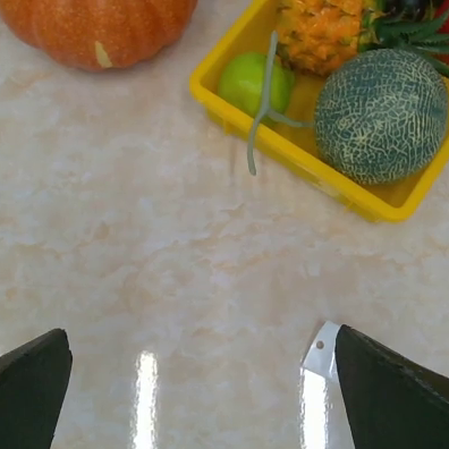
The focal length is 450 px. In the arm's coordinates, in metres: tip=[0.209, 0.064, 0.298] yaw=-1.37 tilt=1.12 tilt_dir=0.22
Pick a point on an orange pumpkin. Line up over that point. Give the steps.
Orange pumpkin: pixel (90, 34)
Spot straight below the gripper: (217, 370)
Offset right in the picture ≈ -0.119 m
Offset up in the picture ≈ 0.303 m
Picture right, in the arm's axes = (cos(yaw), sin(yaw)) = (cos(-1.37), sin(-1.37)) = (0.199, -0.980)
Picture up, in the arm's axes = (-sin(yaw), cos(yaw)) = (0.980, 0.199)
Move = offset right × picture right + offset up × picture up = -0.119 × (0.199, -0.980) + 0.303 × (0.980, 0.199) = (0.273, 0.177) m
Target = tip + move = (0.209, 0.064) + (0.273, 0.177) = (0.482, 0.241) m
Distance to move = √(0.273² + 0.177²) = 0.325 m
Lined up before the move (within 0.02 m)? 0.325 ≥ 0.02, so no
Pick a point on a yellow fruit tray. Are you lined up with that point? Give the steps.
Yellow fruit tray: pixel (290, 146)
Spot straight below the gripper: (217, 370)
Offset right in the picture ≈ 0.068 m
Offset up in the picture ≈ 0.199 m
Picture right, in the arm's axes = (cos(yaw), sin(yaw)) = (cos(-1.37), sin(-1.37)) = (0.199, -0.980)
Picture up, in the arm's axes = (-sin(yaw), cos(yaw)) = (0.980, 0.199)
Move = offset right × picture right + offset up × picture up = 0.068 × (0.199, -0.980) + 0.199 × (0.980, 0.199) = (0.209, -0.027) m
Target = tip + move = (0.209, 0.064) + (0.209, -0.027) = (0.418, 0.037) m
Distance to move = √(0.209² + (-0.027)²) = 0.211 m
Lined up (within 0.02 m)? 0.211 ≥ 0.02, so no
